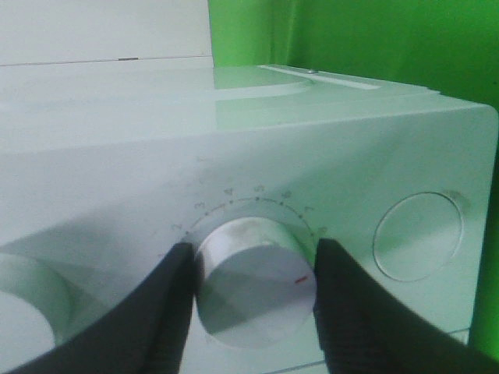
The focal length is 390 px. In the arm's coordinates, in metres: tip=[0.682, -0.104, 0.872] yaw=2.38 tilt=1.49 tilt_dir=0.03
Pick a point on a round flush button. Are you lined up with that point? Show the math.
Round flush button: at (418, 237)
Spot straight below the gripper: (250, 273)
Gap right in the image ≈ -0.007 m, after correcting for the viewing angle (in raw pixels, the point is right of the landing spot)
Gap up in the image ≈ -0.008 m, after correcting for the viewing angle (in raw pixels, the point is above the landing spot)
Image right, in the arm's axes = (cos(yaw), sin(yaw)) = (cos(2.38), sin(2.38)) = (-0.724, 0.690)
Image up, in the arm's axes = (-sin(yaw), cos(yaw)) = (-0.690, -0.724)
Move = gap right × image right + gap up × image up = -0.007 × (-0.724, 0.690) + (-0.008) × (-0.690, -0.724) = (0.011, 0.001) m
New position = tip + move = (0.682, -0.104) + (0.011, 0.001) = (0.693, -0.103) m
Distance to move = √(0.011² + 0.001²) = 0.011 m
Lined up (within 0.02 m)? 0.011 < 0.02, so yes
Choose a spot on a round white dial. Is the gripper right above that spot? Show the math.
Round white dial: at (250, 288)
Spot straight below the gripper: (250, 273)
Gap right in the image ≈ 0.006 m
Gap up in the image ≈ 0.008 m, after correcting for the viewing angle (in raw pixels, the point is below the landing spot)
Image right, in the arm's axes = (cos(yaw), sin(yaw)) = (cos(2.38), sin(2.38)) = (-0.724, 0.690)
Image up, in the arm's axes = (-sin(yaw), cos(yaw)) = (-0.690, -0.724)
Move = gap right × image right + gap up × image up = 0.006 × (-0.724, 0.690) + 0.008 × (-0.690, -0.724) = (-0.010, -0.002) m
New position = tip + move = (0.682, -0.104) + (-0.010, -0.002) = (0.672, -0.106) m
Distance to move = √((-0.010)² + (-0.002)²) = 0.010 m
Lined up (within 0.02 m)? 0.010 < 0.02, so yes
